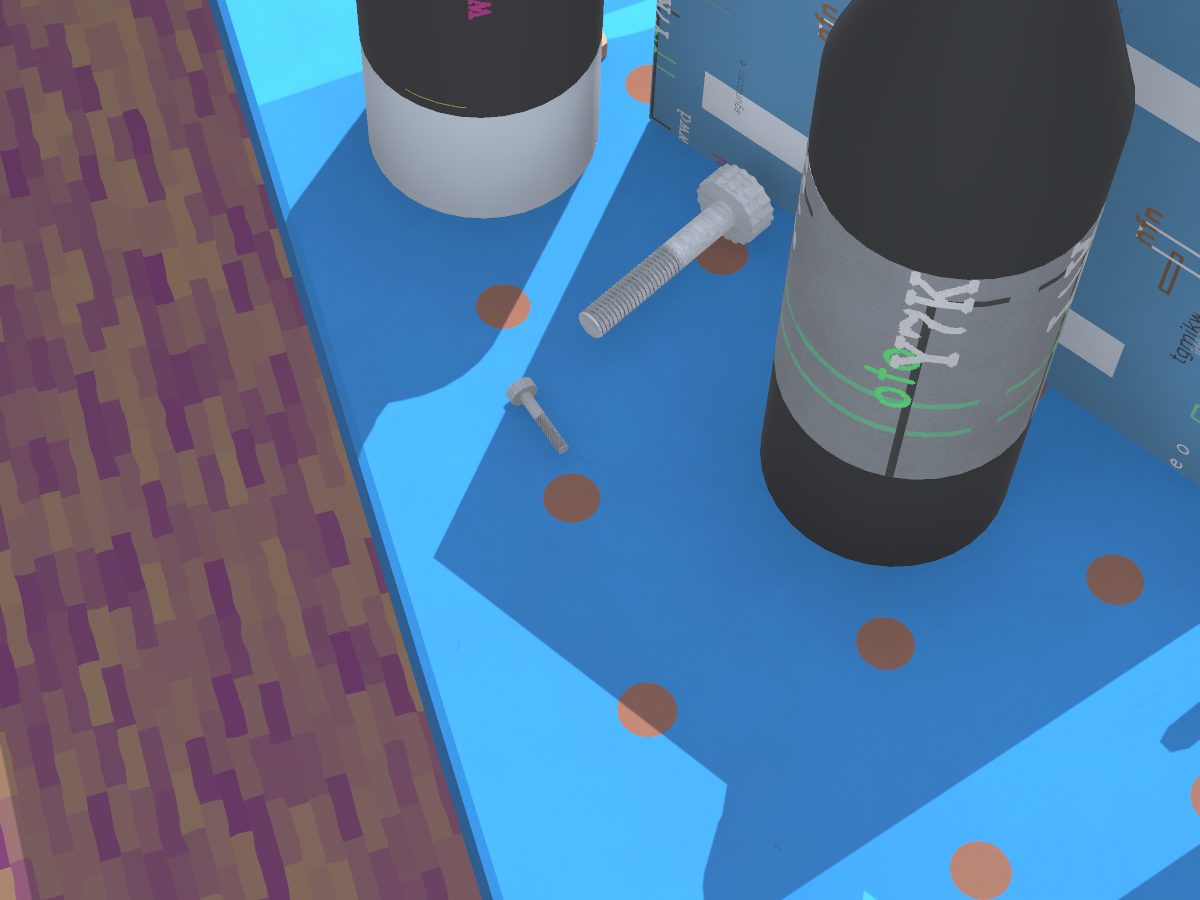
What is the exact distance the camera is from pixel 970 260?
45.2 centimetres

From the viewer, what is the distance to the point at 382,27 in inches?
21.96

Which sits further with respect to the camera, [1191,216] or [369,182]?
[369,182]

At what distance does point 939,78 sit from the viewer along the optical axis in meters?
0.424

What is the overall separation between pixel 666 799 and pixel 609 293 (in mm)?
128

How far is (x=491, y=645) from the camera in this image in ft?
1.779

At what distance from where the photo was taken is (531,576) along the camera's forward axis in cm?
55.2

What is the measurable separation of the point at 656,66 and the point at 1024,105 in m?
0.192

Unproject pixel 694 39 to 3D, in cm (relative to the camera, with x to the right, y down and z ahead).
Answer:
(2.3, -10.1, 58.4)

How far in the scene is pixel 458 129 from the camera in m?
0.575

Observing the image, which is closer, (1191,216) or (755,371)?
(1191,216)

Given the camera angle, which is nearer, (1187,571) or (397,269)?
(1187,571)

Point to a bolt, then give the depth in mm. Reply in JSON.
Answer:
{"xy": [720, 215], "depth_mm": 591}

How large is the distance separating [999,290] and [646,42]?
0.203 metres

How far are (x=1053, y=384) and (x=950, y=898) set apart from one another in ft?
0.444

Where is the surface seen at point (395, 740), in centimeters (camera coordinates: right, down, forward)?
(-11.7, 16.6, 136.1)

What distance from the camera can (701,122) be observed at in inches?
23.88

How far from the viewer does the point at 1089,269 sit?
0.540 meters
